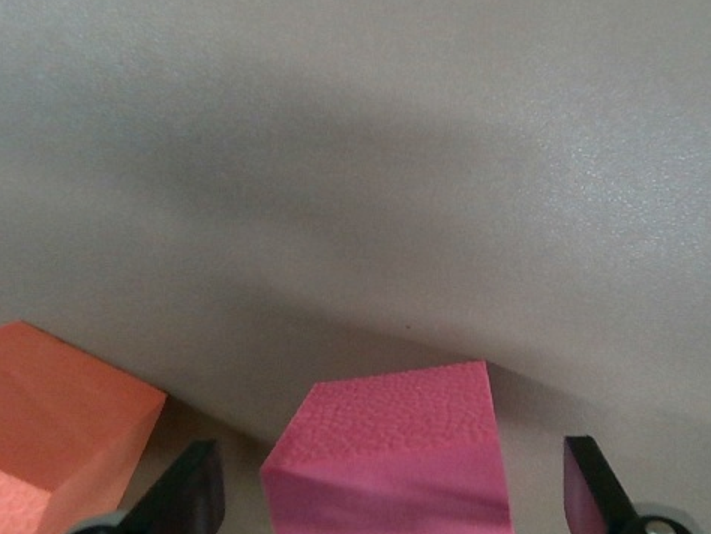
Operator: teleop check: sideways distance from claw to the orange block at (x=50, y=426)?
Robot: left 9.9 cm
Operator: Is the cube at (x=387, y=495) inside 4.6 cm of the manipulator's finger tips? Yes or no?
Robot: yes
